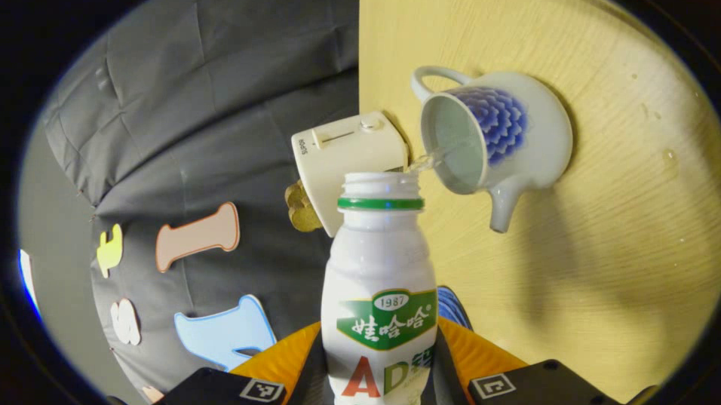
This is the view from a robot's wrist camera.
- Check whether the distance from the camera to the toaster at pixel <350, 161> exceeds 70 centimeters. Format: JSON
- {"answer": false}
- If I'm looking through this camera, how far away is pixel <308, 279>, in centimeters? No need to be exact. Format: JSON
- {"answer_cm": 52}
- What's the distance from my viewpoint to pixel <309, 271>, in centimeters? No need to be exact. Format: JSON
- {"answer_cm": 53}
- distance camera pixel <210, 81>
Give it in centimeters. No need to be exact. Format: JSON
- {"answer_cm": 49}
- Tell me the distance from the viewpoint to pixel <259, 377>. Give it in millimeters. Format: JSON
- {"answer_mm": 67}
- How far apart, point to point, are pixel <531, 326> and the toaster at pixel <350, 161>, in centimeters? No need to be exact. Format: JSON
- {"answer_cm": 34}
